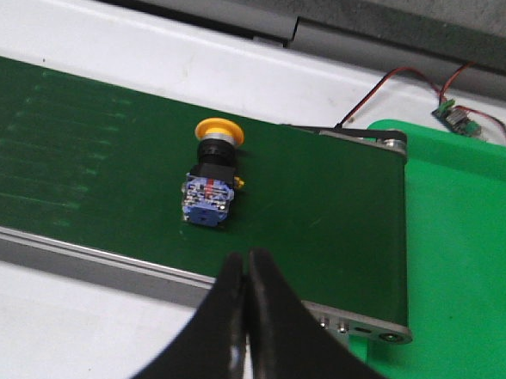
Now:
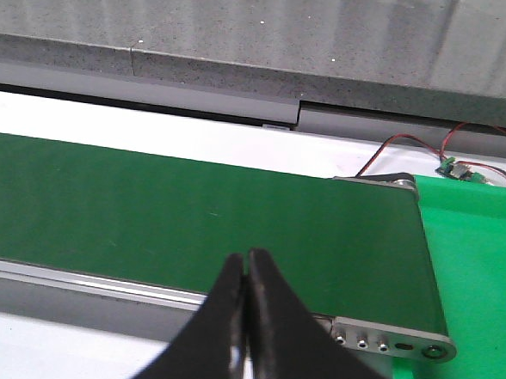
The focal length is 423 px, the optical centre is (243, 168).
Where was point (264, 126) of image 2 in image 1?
[255, 39]
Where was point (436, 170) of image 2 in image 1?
[432, 113]
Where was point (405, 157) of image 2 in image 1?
[403, 94]
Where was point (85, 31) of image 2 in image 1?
out of view
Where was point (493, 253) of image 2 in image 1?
[470, 215]
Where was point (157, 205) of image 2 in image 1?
[125, 155]
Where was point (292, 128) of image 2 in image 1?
[285, 44]
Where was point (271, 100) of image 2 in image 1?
[265, 10]
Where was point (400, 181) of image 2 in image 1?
[391, 142]
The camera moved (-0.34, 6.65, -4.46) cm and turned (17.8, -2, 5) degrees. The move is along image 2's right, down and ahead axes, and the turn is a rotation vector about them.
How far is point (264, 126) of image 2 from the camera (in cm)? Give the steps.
In image 1: (255, 39)
Lens distortion: small
Without the rotation = (255, 39) rotated by (-17.8, 2, -5) degrees = (264, 173)
Shift in y = 173 - 126 = 47 px
Pixels from centre = 173 - 168 = 5 px
Depth = (focal length * move down - pixels from centre * move ahead) / shift = (423 * 6.65 - 5 * (-4.46)) / 47 = (2812.95 - (-22.3)) / 47 = 2835.25 / 47 = 60.3 cm
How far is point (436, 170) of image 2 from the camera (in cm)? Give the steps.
In image 1: (432, 113)
Lens distortion: small
Without the rotation = (432, 113) rotated by (-17.8, 2, -5) degrees = (451, 228)
Shift in y = 228 - 170 = 58 px
Pixels from centre = 228 - 168 = 60 px
Depth = (focal length * move down - pixels from centre * move ahead) / shift = (423 * 6.65 - 60 * (-4.46)) / 58 = (2812.95 - (-267.6)) / 58 = 3080.55 / 58 = 53.1 cm
